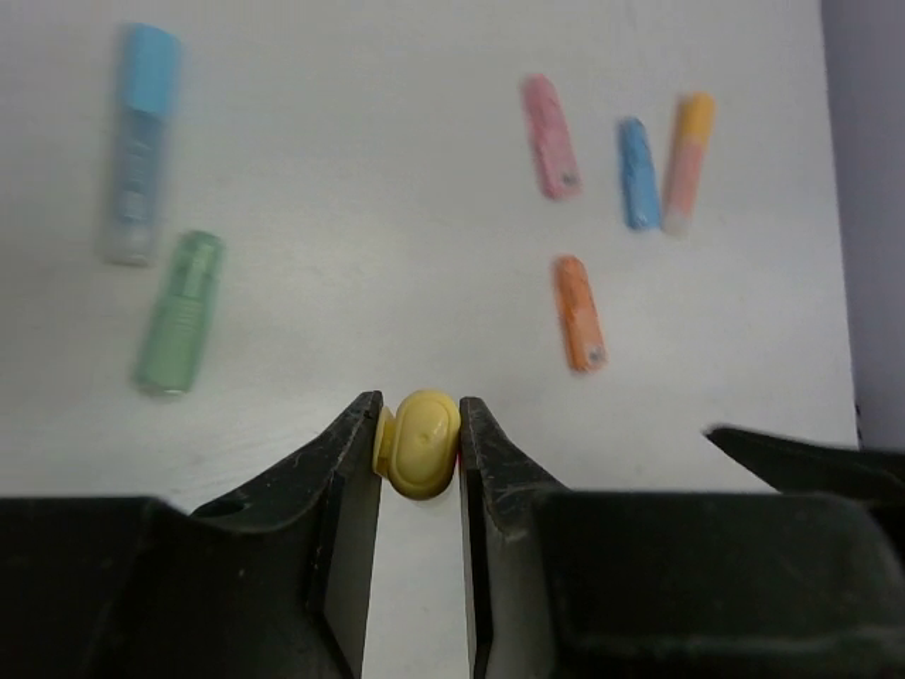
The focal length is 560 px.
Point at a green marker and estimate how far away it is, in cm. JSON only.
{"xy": [174, 343], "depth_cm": 27.9}
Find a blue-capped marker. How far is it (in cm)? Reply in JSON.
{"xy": [152, 50], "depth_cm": 26.8}
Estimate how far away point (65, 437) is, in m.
0.27
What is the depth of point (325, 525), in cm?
8.1
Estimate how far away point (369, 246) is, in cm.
33.9
